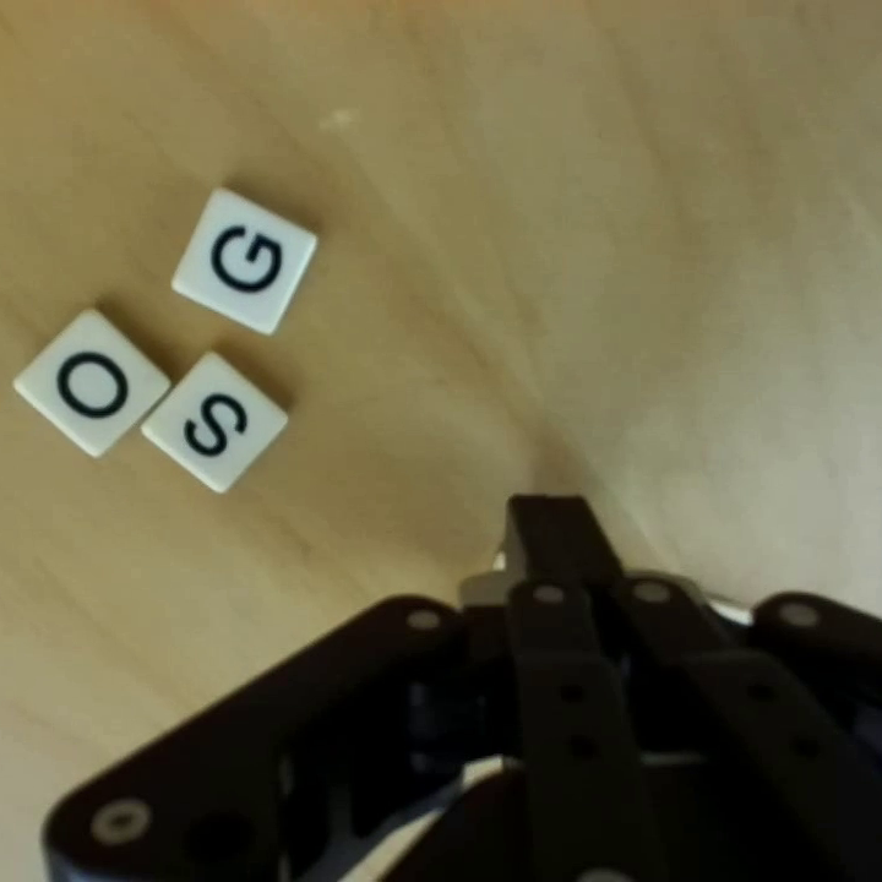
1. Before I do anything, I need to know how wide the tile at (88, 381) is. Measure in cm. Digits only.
1.9
